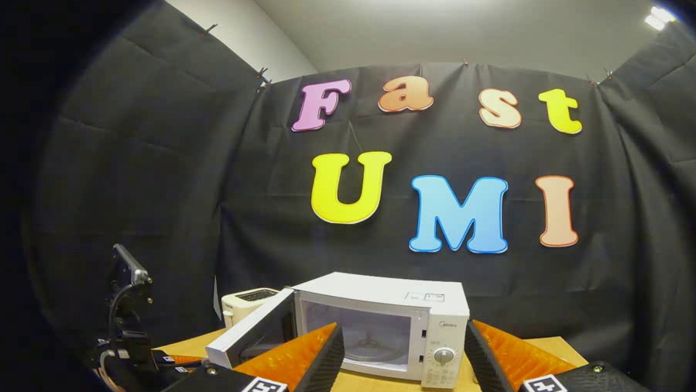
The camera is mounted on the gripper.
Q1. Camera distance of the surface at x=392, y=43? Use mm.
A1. Approximately 1932 mm.

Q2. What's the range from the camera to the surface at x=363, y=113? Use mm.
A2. Approximately 1052 mm.

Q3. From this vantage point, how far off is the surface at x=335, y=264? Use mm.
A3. Approximately 910 mm.

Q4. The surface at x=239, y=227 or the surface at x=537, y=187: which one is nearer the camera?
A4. The surface at x=537, y=187.

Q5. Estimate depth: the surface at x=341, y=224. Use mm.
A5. Approximately 942 mm.

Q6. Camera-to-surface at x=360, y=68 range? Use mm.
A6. Approximately 1163 mm.

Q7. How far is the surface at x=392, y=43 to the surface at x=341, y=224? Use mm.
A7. Approximately 2067 mm.

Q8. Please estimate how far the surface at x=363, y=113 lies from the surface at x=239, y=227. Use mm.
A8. Approximately 811 mm.

